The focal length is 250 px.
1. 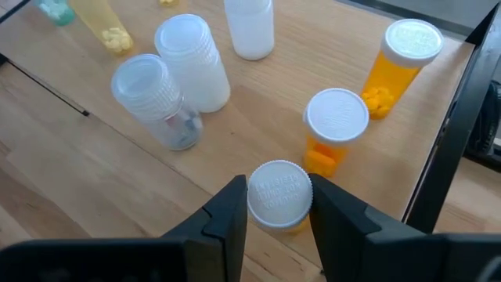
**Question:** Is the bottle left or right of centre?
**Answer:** Left

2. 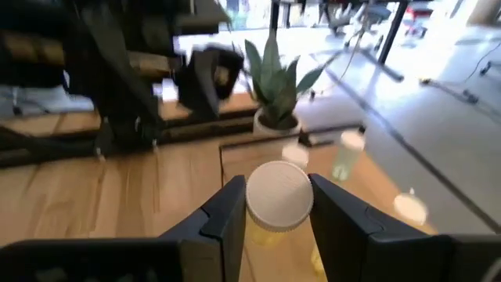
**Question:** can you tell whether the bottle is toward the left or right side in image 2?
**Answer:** Right

